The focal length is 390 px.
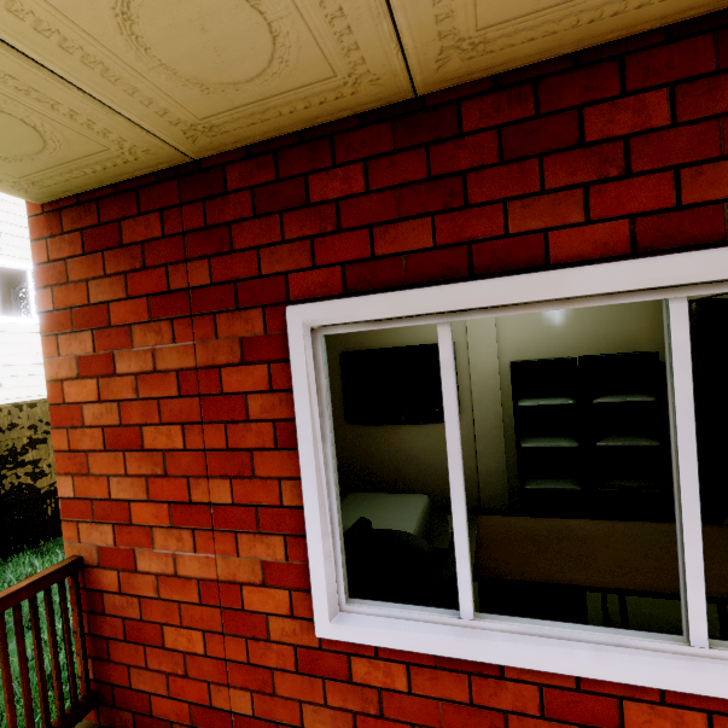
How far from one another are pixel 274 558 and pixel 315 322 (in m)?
1.06

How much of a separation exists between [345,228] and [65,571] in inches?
87.3

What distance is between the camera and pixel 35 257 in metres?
2.09

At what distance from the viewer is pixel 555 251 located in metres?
1.30

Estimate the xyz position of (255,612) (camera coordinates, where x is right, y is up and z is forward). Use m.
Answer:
(-0.49, -1.13, 1.76)

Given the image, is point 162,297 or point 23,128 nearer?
point 23,128

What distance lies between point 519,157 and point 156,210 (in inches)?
62.4

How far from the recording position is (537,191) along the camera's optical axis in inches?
51.7

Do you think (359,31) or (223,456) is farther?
(223,456)

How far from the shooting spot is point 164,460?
6.18 feet

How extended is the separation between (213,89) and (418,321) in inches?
41.4

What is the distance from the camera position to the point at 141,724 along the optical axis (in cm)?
202

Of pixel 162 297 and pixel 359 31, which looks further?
pixel 162 297

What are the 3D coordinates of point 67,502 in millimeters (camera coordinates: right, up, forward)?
(-1597, -749, 2108)

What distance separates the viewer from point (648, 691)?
50.2 inches

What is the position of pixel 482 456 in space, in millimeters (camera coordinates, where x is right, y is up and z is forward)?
(1299, -1020, 4191)

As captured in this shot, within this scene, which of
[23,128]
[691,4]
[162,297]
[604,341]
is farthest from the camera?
[604,341]

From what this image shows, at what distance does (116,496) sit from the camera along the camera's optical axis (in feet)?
6.54

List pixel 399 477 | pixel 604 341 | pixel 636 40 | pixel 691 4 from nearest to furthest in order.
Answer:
pixel 691 4 → pixel 636 40 → pixel 604 341 → pixel 399 477

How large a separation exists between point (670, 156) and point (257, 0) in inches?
50.2

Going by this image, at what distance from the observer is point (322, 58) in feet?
3.98

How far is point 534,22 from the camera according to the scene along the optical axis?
3.71ft

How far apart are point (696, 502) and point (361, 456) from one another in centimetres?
368
